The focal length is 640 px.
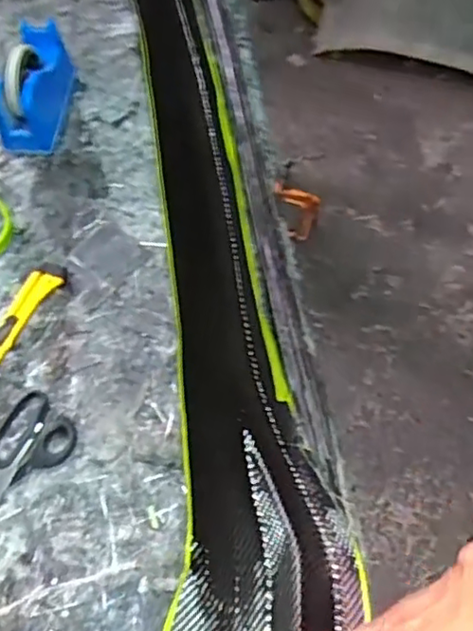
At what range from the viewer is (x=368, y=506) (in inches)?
55.29

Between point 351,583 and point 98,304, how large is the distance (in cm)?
41.5

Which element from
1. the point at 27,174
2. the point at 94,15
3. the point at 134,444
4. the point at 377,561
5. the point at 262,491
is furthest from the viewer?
the point at 377,561

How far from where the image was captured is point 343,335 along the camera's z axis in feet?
5.309

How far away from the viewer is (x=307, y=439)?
0.576 metres

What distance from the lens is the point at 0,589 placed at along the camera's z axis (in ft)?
1.942

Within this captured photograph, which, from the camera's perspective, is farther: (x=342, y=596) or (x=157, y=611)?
(x=157, y=611)

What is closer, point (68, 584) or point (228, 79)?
point (68, 584)

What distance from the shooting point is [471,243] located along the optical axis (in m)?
1.826

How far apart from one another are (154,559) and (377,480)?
930 mm

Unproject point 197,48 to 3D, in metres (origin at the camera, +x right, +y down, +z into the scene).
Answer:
(-0.055, -0.372, 0.902)

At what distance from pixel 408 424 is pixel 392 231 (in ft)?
1.918

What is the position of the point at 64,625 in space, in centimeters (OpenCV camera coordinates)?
(-15.9, 28.7, 57.3)

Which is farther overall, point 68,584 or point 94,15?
point 94,15

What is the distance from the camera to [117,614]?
1.894 ft

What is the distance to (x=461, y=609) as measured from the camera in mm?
386

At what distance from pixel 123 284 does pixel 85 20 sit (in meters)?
0.502

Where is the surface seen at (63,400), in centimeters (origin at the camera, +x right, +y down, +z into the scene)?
(-18.9, 9.3, 68.1)

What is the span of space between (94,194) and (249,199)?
0.213m

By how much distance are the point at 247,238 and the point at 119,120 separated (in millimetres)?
284

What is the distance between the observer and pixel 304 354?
63.5 cm

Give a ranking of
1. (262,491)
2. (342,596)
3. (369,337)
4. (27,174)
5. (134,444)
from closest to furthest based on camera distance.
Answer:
(342,596)
(262,491)
(134,444)
(27,174)
(369,337)

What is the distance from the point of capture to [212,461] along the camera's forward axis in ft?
1.744
